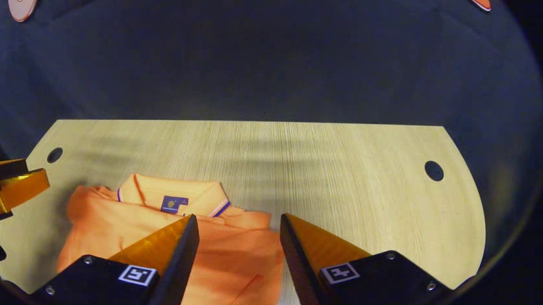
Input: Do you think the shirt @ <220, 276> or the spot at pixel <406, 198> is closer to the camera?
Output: the shirt @ <220, 276>
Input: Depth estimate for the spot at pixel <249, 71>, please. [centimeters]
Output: 28.6 cm or so.
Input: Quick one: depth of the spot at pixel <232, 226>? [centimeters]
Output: About 25.0 cm from the camera.
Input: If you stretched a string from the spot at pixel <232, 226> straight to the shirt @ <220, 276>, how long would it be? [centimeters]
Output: approx 7.8 cm
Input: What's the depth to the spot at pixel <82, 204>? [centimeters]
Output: Roughly 22.3 cm from the viewpoint.
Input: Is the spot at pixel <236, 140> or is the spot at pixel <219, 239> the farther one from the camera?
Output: The spot at pixel <236, 140>, I'd say.
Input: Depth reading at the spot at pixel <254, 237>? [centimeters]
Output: 23.7 cm or so.
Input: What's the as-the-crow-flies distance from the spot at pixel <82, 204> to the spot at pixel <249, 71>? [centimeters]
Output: Close to 36.8 cm.
